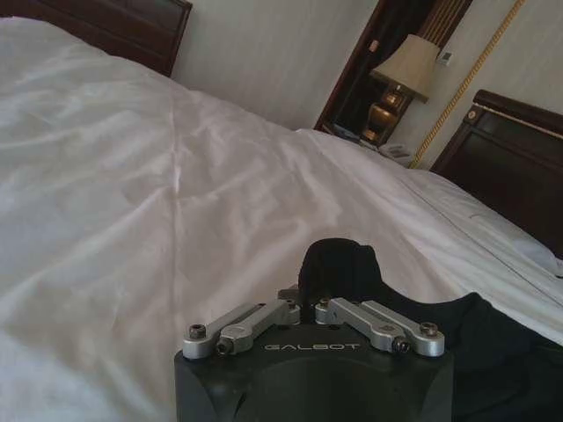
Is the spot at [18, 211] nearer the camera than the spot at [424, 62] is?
Yes
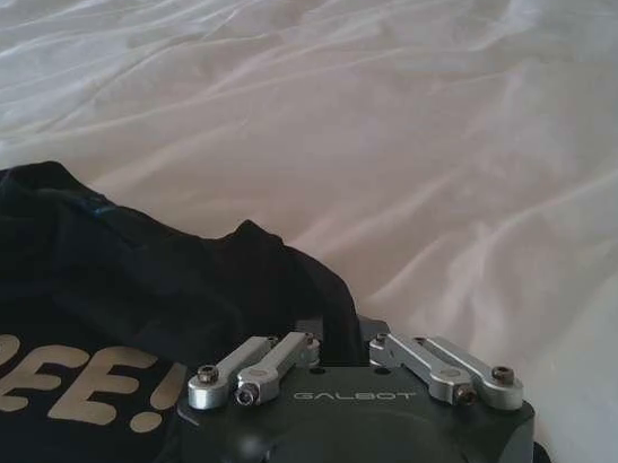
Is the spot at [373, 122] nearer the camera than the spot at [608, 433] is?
No
